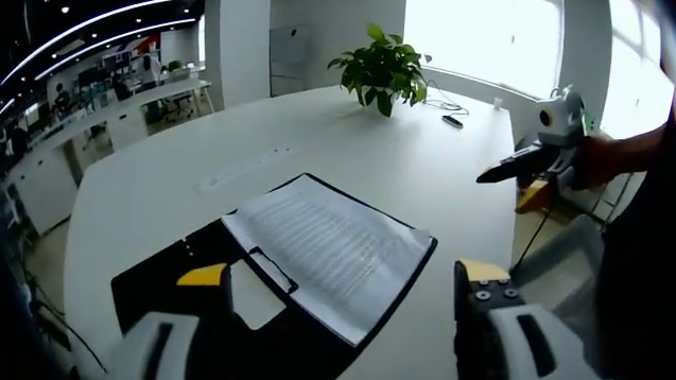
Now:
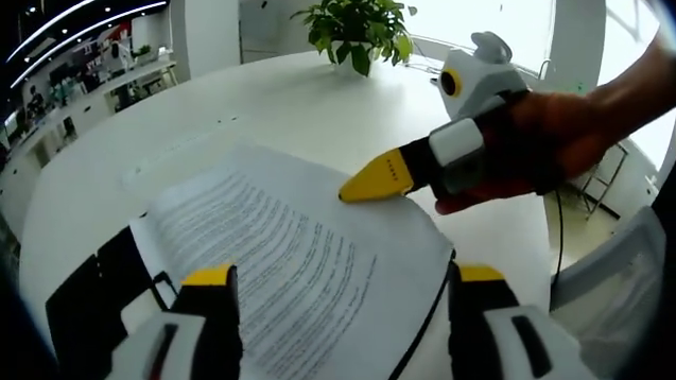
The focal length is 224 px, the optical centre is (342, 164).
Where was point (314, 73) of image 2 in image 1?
[345, 111]
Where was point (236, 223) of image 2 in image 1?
[306, 219]
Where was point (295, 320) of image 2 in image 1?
[346, 268]
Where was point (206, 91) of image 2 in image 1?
[255, 121]
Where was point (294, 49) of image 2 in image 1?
[321, 76]
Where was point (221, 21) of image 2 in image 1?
[252, 47]
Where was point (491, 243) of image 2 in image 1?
[466, 240]
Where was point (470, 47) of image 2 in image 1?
[485, 79]
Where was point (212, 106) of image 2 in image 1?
[266, 136]
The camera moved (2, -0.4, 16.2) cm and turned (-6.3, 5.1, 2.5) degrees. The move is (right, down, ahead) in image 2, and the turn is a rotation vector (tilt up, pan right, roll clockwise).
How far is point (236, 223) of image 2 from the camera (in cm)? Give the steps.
In image 1: (306, 219)
Lens distortion: too large to triangulate
Depth ≈ 20.7 cm
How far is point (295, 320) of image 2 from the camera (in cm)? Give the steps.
In image 1: (346, 268)
Lens distortion: too large to triangulate
Depth ≈ 13.5 cm
